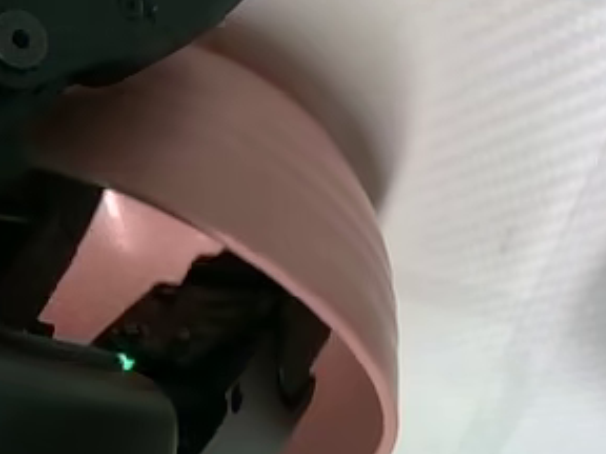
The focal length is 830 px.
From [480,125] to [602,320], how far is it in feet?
0.213

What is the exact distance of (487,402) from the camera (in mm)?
242

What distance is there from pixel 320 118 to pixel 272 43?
2.1cm

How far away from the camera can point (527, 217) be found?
7.16 inches

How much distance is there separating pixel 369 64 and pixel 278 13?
20 millimetres

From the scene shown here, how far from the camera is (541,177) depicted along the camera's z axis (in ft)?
0.566

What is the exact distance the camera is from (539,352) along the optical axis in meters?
0.217

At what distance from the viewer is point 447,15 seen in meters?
0.149

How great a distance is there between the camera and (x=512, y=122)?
0.164m

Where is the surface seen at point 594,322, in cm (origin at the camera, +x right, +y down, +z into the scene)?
(6.7, 2.2, 20.3)

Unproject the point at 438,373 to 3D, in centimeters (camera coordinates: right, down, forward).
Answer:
(3.7, 4.0, 23.7)

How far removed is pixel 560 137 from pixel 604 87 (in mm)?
14

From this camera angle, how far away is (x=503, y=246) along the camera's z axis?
7.51 inches

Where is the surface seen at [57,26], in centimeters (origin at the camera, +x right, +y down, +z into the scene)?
(-2.8, -2.3, 9.2)

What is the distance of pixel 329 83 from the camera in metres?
0.168

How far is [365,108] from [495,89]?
0.026 m

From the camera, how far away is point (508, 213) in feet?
0.600
